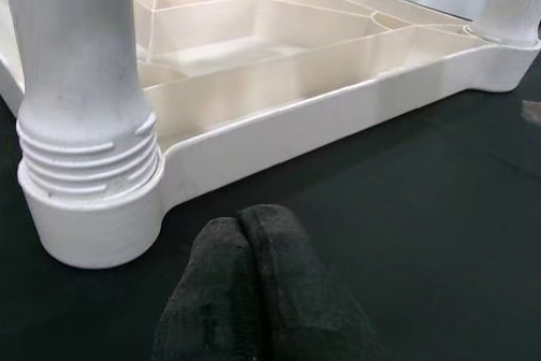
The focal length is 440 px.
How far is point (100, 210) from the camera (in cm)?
13.7
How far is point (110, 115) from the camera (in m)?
0.129
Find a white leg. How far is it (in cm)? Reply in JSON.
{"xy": [90, 169], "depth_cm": 13.1}
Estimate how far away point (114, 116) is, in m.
0.130
